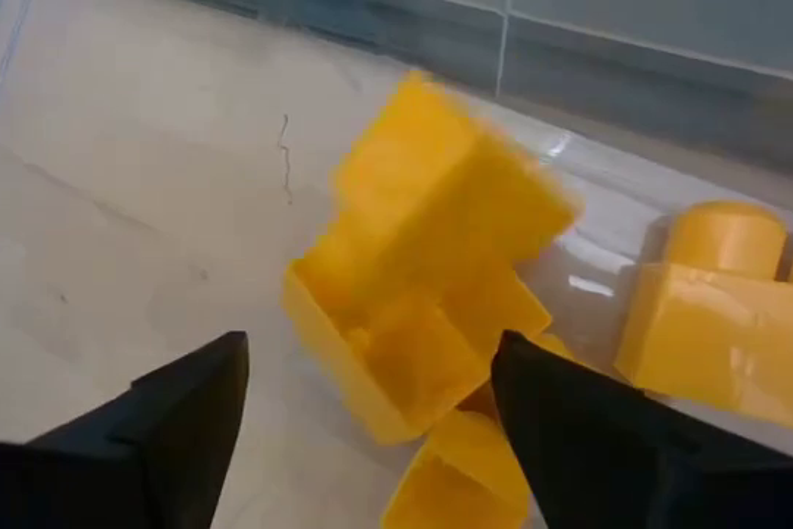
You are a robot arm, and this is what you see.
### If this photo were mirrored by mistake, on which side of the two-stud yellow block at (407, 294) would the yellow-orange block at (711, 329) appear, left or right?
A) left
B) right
A)

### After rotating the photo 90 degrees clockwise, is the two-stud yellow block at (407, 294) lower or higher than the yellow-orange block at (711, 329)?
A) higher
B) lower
A)

